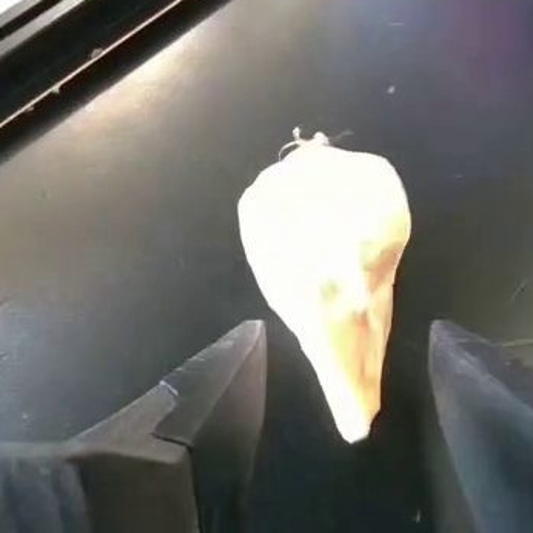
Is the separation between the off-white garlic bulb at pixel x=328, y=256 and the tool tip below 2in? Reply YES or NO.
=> YES
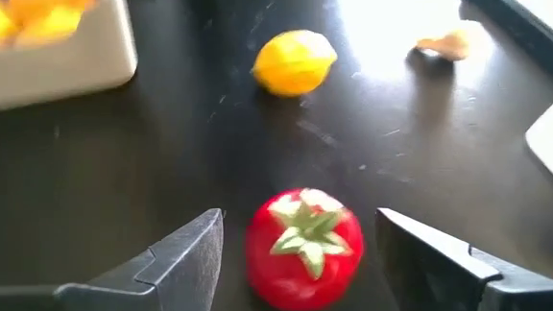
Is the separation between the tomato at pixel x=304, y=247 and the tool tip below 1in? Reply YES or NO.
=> NO
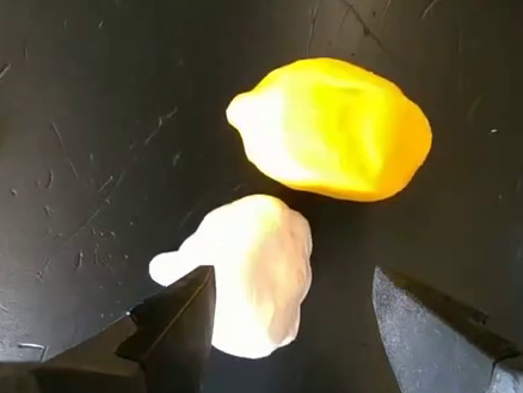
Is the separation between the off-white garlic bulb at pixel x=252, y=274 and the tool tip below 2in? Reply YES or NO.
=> YES
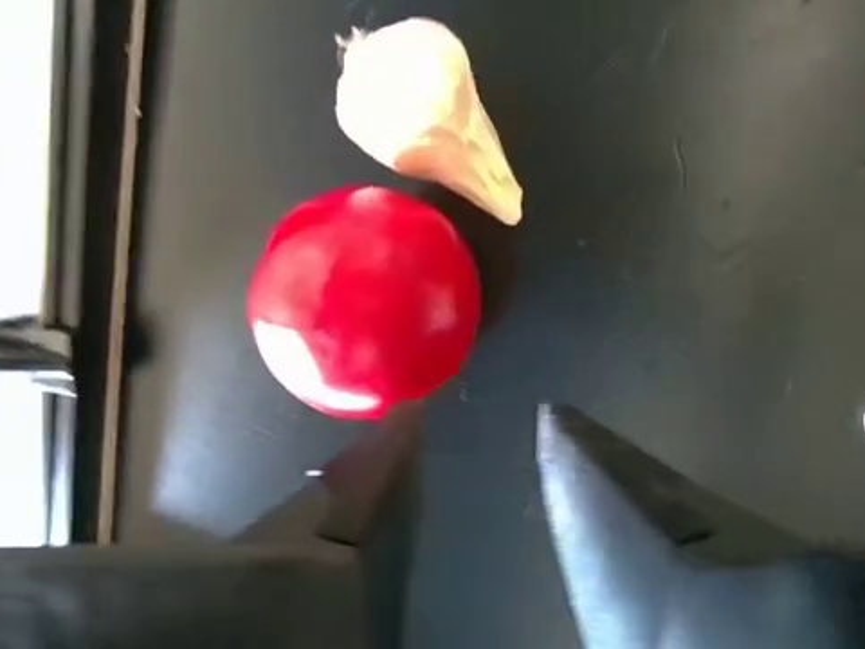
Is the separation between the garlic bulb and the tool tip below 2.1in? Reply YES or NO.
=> NO
